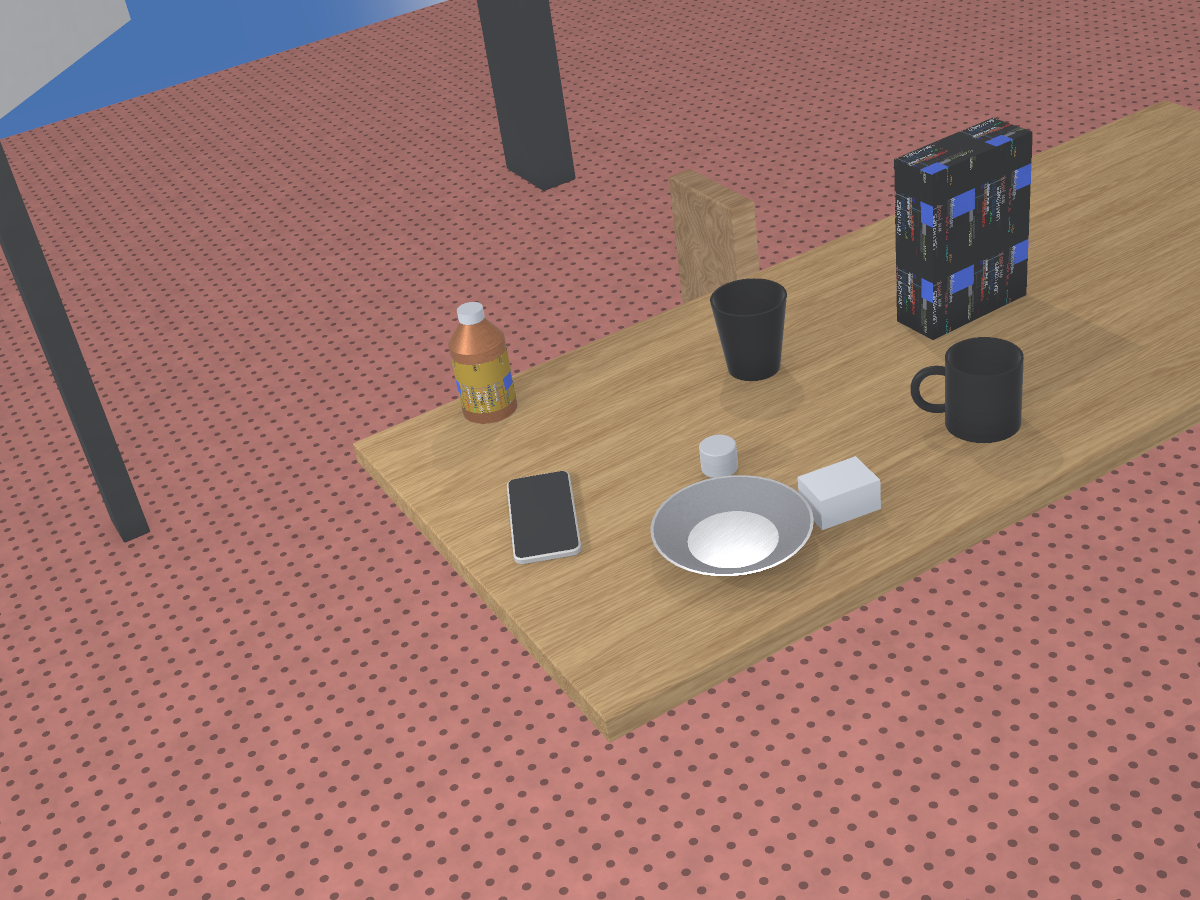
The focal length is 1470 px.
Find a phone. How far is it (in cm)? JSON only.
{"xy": [543, 517], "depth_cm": 155.6}
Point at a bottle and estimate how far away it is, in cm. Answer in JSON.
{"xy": [481, 367], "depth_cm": 169.2}
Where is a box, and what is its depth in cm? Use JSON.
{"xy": [962, 226], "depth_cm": 169.8}
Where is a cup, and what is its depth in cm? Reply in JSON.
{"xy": [754, 333], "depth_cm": 168.7}
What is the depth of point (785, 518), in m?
1.498
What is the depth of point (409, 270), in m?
4.172
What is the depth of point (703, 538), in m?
1.498
